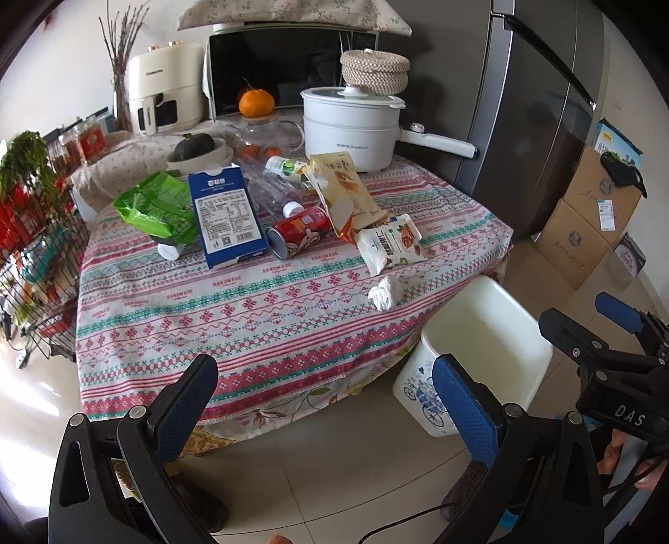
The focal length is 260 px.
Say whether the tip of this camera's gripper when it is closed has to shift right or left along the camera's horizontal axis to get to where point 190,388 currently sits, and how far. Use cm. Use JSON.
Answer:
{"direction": "left", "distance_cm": 5.3}

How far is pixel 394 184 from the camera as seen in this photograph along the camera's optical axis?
0.522m

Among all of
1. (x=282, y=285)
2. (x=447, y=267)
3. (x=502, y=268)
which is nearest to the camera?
(x=282, y=285)

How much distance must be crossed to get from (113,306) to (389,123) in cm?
59.9

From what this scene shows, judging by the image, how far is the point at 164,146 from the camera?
20.40 inches

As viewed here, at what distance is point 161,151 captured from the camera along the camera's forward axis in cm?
51.7

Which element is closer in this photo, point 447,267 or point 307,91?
point 447,267

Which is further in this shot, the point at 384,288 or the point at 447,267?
the point at 447,267

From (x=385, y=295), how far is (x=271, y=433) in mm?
391

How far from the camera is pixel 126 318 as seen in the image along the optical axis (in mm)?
266

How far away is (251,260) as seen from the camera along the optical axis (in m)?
0.352

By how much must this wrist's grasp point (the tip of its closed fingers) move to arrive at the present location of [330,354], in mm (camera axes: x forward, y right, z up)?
(146, 3, -44)

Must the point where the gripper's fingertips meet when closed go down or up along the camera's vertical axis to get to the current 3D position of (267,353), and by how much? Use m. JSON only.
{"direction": "down", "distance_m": 0.039}

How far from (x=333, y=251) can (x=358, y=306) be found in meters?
0.103

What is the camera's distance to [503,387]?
16.65 inches

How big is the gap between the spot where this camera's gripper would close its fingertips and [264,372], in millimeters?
147

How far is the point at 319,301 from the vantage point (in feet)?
1.023

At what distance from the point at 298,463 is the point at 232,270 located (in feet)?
1.303

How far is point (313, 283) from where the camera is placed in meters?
0.331

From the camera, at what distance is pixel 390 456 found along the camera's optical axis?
43.9cm

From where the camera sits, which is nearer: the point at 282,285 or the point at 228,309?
the point at 228,309

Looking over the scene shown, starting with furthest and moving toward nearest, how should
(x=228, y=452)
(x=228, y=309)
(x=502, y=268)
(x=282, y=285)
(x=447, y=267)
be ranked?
(x=502, y=268)
(x=228, y=452)
(x=447, y=267)
(x=282, y=285)
(x=228, y=309)

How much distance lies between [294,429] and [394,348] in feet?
1.034

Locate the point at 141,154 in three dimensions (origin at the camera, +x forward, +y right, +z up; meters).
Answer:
(0.498, -0.510, 0.351)

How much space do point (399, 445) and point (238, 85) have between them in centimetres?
92.0

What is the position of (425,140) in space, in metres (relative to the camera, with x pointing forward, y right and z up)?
(0.510, 0.231, 0.337)

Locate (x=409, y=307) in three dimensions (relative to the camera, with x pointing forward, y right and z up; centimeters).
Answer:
(31.3, 10.5, -3.2)
